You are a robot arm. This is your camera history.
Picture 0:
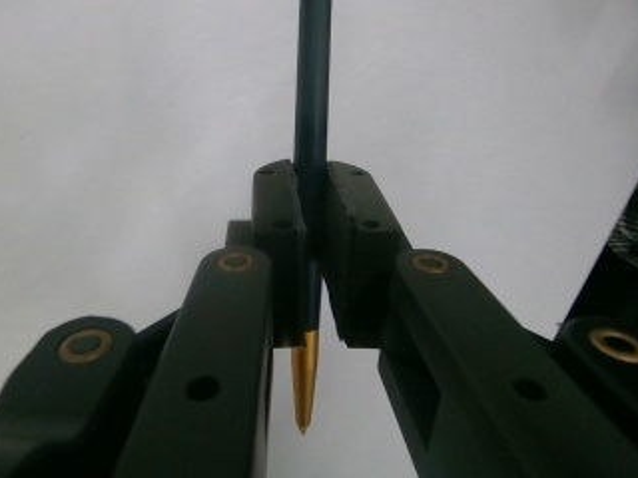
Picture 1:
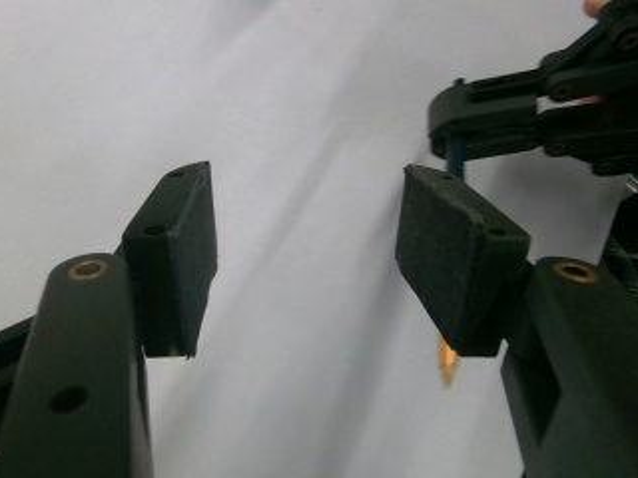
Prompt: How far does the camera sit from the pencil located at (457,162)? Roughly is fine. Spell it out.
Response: Seven inches.

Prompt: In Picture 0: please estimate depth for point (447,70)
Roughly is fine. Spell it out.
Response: Nine inches.

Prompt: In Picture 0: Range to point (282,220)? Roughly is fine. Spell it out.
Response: Four inches.

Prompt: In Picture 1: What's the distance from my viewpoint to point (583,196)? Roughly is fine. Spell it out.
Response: Twelve inches.

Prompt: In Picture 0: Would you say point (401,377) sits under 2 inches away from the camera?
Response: No.

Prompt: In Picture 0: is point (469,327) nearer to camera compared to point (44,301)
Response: Yes.

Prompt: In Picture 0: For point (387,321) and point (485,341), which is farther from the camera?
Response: Point (387,321).

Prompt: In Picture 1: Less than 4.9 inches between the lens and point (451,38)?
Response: No.

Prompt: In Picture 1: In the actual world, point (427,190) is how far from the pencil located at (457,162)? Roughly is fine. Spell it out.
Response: Three inches.

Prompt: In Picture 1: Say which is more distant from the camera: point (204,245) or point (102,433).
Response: Point (204,245).

